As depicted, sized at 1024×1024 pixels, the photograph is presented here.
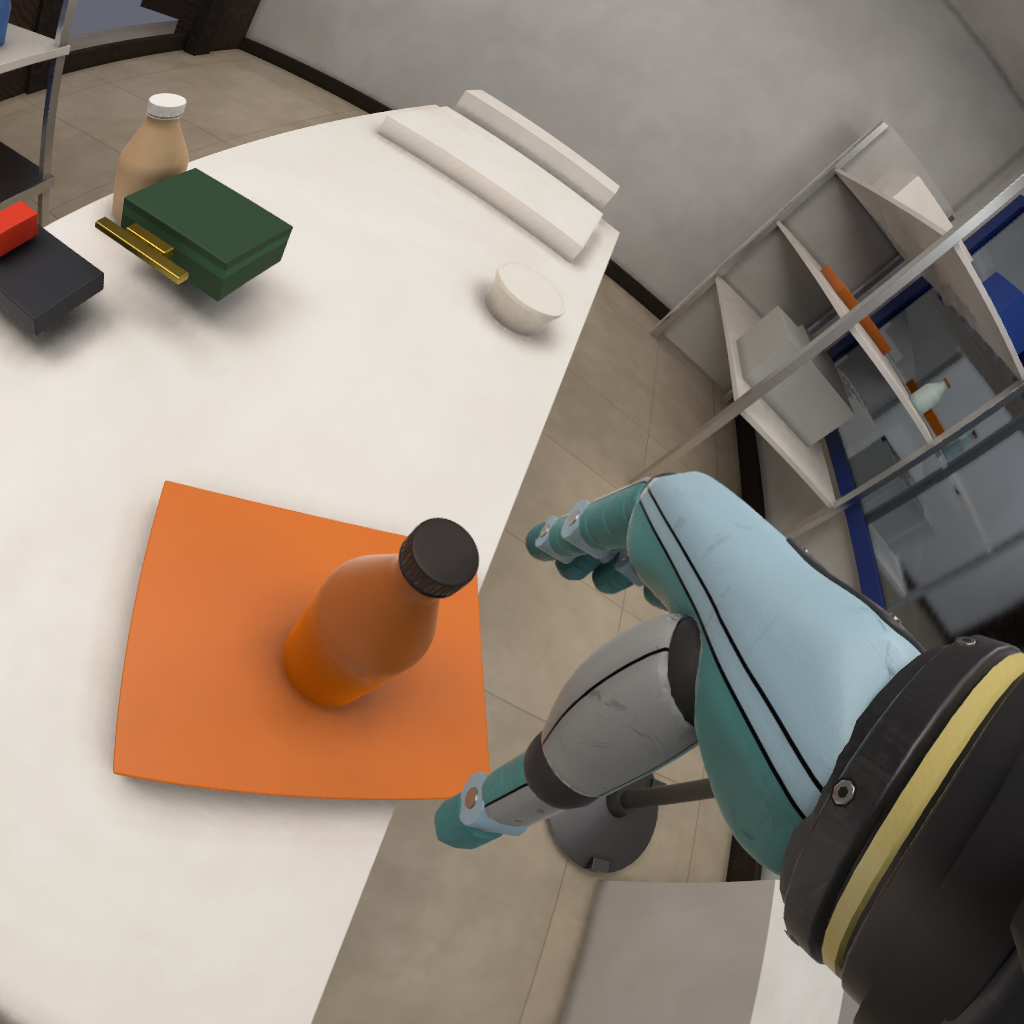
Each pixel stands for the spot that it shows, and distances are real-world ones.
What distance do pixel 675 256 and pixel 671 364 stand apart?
2.416 feet

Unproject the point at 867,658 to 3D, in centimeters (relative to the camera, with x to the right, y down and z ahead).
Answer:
(5.3, 2.2, 6.4)

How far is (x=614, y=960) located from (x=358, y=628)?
128.4 cm

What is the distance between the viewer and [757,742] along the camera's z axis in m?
0.07

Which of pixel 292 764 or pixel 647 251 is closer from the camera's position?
pixel 292 764

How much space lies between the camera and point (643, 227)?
2.88 metres

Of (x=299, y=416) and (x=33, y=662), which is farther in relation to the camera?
(x=299, y=416)

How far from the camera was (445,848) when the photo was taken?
102.3 cm

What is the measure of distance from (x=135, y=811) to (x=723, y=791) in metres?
0.37

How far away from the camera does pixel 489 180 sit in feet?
3.07

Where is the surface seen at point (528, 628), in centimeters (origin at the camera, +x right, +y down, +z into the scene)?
(4.7, 33.1, 146.8)

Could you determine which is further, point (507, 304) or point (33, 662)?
point (507, 304)

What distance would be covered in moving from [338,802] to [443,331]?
0.57 metres

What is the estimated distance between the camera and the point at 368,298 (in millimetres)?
622

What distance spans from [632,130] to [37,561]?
3.32 m

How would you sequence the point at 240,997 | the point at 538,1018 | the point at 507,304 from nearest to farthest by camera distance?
the point at 240,997 → the point at 507,304 → the point at 538,1018

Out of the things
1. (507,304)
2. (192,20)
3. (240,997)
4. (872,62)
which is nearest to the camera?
(240,997)

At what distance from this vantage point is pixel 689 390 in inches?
115.99

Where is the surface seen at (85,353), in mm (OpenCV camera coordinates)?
(-407, -151, 369)

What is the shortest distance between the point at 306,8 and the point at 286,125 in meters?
1.28

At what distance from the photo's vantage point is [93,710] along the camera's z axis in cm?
26.5

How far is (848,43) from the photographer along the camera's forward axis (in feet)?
5.33

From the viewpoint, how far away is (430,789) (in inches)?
13.73
